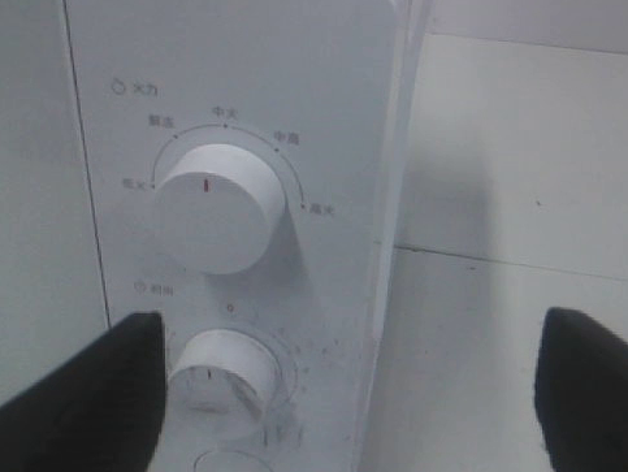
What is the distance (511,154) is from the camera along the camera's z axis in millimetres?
646

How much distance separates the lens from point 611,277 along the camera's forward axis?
1.580 ft

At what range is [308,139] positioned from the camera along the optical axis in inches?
7.39

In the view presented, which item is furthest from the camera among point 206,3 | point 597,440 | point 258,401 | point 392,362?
point 392,362

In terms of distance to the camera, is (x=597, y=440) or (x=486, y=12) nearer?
(x=597, y=440)

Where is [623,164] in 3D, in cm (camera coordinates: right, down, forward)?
(31.1, -7.2, 63.7)

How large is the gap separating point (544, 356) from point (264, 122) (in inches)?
4.13

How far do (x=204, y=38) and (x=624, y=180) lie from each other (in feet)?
1.776

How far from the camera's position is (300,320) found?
8.89 inches

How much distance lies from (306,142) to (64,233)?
0.095 metres

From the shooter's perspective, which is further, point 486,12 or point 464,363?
point 486,12

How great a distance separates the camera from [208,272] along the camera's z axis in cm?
20.1

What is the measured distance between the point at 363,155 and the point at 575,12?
2.793ft

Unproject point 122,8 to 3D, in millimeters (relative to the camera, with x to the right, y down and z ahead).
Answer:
(-52, -62, 178)

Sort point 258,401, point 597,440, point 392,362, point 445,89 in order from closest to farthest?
point 597,440
point 258,401
point 392,362
point 445,89

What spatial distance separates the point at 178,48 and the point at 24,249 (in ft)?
0.331

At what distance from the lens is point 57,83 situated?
7.72 inches

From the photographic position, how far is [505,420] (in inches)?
14.52

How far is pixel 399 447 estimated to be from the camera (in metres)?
0.353

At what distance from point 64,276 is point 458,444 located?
0.225 metres

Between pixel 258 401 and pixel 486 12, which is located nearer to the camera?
pixel 258 401

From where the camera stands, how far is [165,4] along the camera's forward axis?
17.5cm

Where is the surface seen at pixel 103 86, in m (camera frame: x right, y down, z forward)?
(-0.062, -0.044, 0.193)
